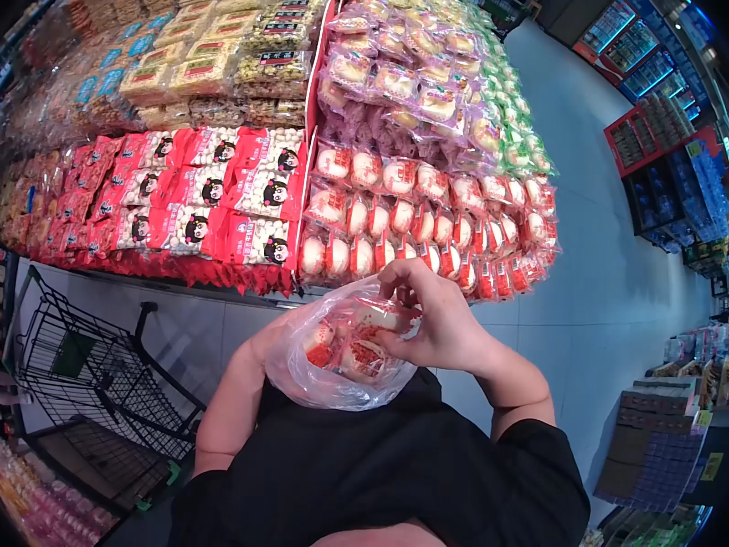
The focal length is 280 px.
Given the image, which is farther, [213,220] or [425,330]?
[213,220]

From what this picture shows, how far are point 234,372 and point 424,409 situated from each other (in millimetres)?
256

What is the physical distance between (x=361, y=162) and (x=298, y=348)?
33.3 centimetres

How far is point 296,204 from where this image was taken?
385mm

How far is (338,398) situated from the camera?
24.3cm

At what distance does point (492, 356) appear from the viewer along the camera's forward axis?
27.4cm

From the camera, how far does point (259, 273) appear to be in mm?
432

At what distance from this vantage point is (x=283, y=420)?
287mm

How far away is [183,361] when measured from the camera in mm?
1268

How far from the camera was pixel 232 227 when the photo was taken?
38.3cm

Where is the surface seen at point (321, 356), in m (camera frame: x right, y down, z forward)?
(-0.058, 0.112, 0.365)

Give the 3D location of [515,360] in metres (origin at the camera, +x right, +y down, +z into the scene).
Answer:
(0.189, 0.109, 0.301)

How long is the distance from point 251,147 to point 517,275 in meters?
0.54

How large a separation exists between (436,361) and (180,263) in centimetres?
43.5

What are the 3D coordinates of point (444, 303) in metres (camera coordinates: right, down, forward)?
(0.072, 0.027, 0.242)

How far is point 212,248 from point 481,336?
35.3cm

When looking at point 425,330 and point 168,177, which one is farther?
point 168,177

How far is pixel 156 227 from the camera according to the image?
332 mm

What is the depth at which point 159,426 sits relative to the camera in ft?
2.64

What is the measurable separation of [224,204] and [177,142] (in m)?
0.15
